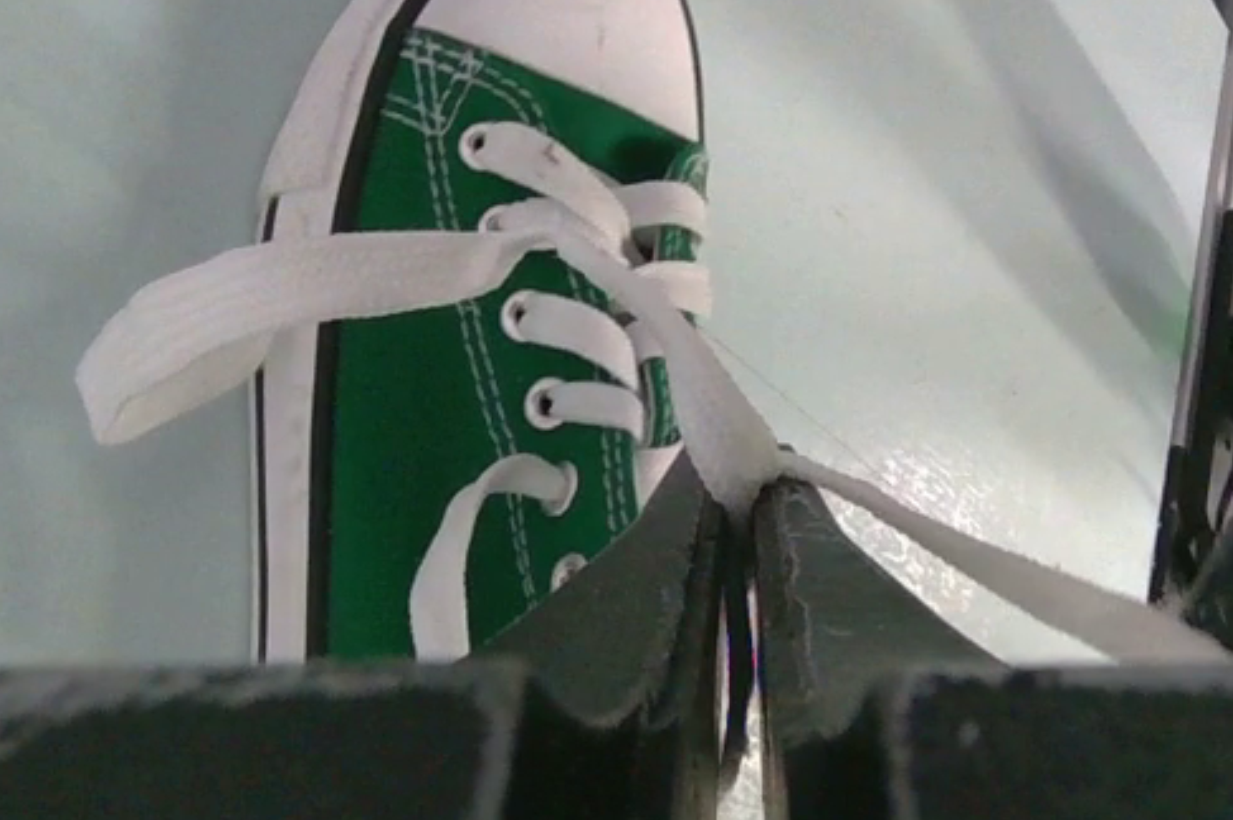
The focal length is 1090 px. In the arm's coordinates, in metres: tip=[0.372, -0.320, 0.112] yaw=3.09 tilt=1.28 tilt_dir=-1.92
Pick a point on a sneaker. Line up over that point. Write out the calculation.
Sneaker: at (467, 436)
Going straight down, the gripper lands at: (492, 499)
Error right in the picture ≈ -0.004 m
Error up in the picture ≈ 0.011 m
Picture right, in the arm's axes = (cos(yaw), sin(yaw)) = (cos(3.09), sin(3.09)) = (-0.999, 0.052)
Picture up, in the arm's axes = (-sin(yaw), cos(yaw)) = (-0.052, -0.999)
Move = error right × picture right + error up × picture up = -0.004 × (-0.999, 0.052) + 0.011 × (-0.052, -0.999) = (0.003, -0.011) m
New position = tip + move = (0.372, -0.320) + (0.003, -0.011) = (0.375, -0.331) m
Distance to move = √(0.003² + (-0.011)²) = 0.011 m
Lined up to begin with (within 0.02 m)? 0.011 < 0.02, so yes
